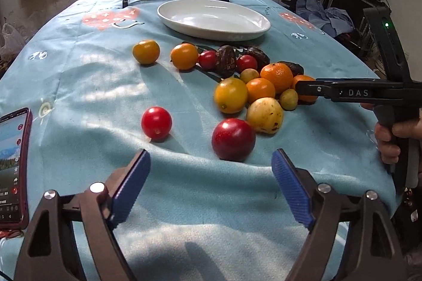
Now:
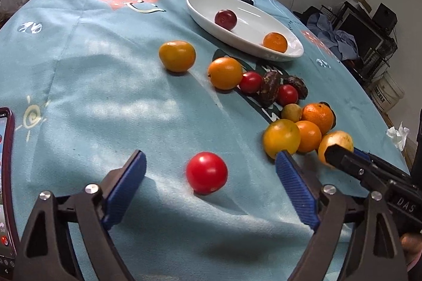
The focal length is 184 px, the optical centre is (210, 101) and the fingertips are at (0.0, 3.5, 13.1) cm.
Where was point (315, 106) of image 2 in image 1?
[269, 66]
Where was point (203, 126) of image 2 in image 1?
[165, 96]
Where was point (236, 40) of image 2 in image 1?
[200, 31]
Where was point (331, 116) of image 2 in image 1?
[287, 71]
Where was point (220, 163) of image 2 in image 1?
[164, 113]
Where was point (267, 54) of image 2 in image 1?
[230, 36]
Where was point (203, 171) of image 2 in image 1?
[150, 119]
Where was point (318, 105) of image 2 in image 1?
[272, 64]
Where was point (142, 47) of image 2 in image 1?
[121, 53]
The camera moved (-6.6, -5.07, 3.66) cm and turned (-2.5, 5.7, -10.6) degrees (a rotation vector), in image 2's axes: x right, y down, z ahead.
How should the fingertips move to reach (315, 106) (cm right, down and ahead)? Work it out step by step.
Same point in image 1: (269, 66)
Lens distortion: too large to triangulate
Estimated depth ≈ 20.2 cm
Right of the camera ≈ 12.9 cm
Down from the camera ≈ 0.7 cm
Offset = (right, down, depth) - fingertips = (12.9, 0.7, 20.2) - (0.0, 3.5, 13.1) = (12.9, -2.8, 7.1) cm
If I closed now, would that point be between the fingertips? no
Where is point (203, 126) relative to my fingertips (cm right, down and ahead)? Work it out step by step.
Same point in image 1: (165, 96)
Lens distortion: small
Without the rotation = (165, 96) rotated by (2.5, -5.7, 10.6) degrees = (147, 78)
Disparity in x = 147 - 203 = -56 px
Pixels from centre = 147 - 210 = -63 px
Depth = (focal length * move right - pixels from centre * move ahead) / disparity = (184 * (-6.6) - (-63) * 3.66) / (-56) = (-1214.4 - (-230.58)) / (-56) = -983.82 / (-56) = 17.6 cm
Right of the camera = (x - centre x) * depth / focal length = (203 - 210) * 17.6 / 184 = -0.7 cm
Down from the camera = (y - centre y) * depth / focal length = (126 - 101) * 17.6 / 184 = 2.4 cm
Offset = (right, down, depth) - fingertips = (-0.7, 2.4, 17.6) - (0.0, 3.5, 13.1) = (-0.7, -1.1, 4.5) cm
If I closed now, would that point be between the fingertips? no
